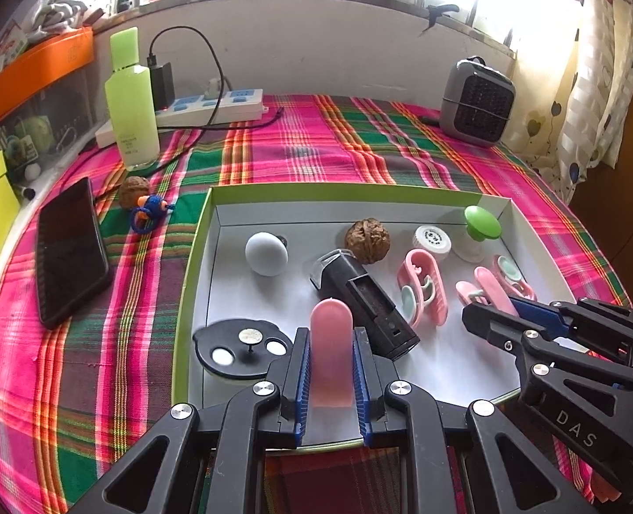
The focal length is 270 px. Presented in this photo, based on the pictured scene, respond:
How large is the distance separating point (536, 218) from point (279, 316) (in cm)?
30.9

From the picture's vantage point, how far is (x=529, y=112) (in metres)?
0.442

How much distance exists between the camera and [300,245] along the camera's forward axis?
0.177 metres

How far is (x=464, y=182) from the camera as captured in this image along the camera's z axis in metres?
0.261

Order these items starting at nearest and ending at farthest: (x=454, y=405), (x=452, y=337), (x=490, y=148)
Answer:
(x=454, y=405)
(x=452, y=337)
(x=490, y=148)

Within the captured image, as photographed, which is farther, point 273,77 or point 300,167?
point 273,77

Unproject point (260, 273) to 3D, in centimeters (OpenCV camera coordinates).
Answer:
(-3.3, 1.0, 15.6)

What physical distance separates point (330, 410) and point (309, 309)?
5.7cm

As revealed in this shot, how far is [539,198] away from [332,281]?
35.3 centimetres

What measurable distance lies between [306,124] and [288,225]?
19.4cm

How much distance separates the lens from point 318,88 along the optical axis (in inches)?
18.40

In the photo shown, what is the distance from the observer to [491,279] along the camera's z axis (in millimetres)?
133

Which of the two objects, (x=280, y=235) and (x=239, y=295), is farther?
(x=280, y=235)

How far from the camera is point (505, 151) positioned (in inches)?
14.86

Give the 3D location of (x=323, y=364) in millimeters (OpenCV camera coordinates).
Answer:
(3, 43, 103)

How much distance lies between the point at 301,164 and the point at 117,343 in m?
0.212

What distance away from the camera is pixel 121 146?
209mm

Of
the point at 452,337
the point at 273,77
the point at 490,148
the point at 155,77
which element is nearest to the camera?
the point at 452,337

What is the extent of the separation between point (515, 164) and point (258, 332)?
0.463 m

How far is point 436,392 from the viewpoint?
4.73 inches

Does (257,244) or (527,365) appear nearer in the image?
(527,365)

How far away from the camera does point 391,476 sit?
0.305 feet

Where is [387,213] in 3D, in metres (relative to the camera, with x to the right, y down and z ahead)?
(0.051, -0.032, 0.191)
